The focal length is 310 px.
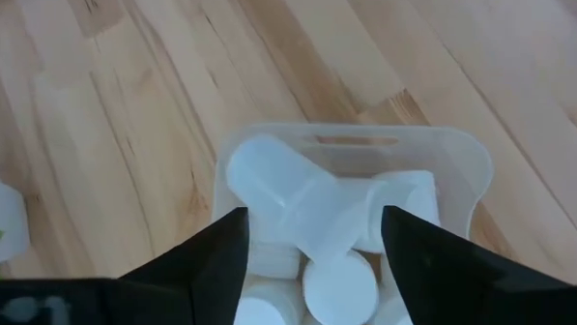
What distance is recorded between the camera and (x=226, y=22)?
0.273 m

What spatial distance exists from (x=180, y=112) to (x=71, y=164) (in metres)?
0.105

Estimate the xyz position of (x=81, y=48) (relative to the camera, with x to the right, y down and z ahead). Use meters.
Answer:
(-0.189, -0.104, 0.286)

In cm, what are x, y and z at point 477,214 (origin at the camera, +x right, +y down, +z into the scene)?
(13.5, 3.7, 22.0)

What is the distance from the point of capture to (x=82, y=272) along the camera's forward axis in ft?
0.811

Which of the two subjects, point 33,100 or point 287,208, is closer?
point 287,208

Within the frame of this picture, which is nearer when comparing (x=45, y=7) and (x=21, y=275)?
(x=21, y=275)

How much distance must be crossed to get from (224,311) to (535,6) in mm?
311

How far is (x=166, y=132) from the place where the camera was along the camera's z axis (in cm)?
26.1

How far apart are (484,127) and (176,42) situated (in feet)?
0.856

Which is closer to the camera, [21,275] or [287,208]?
[287,208]

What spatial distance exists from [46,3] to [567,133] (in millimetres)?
459

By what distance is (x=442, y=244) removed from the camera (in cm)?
7.4

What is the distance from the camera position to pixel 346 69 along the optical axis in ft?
0.827

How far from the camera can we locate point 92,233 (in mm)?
252

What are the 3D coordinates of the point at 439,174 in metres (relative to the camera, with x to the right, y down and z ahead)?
(0.111, 0.009, 0.229)

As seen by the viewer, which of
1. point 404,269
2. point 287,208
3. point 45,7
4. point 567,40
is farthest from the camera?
point 45,7

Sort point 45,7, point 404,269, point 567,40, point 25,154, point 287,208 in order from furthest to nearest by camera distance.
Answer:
point 45,7, point 25,154, point 567,40, point 287,208, point 404,269

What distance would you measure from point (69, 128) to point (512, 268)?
321mm

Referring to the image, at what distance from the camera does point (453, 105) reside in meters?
0.236

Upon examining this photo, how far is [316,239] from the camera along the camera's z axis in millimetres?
148

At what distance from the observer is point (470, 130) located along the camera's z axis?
0.232 m

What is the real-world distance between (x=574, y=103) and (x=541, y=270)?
0.123 m
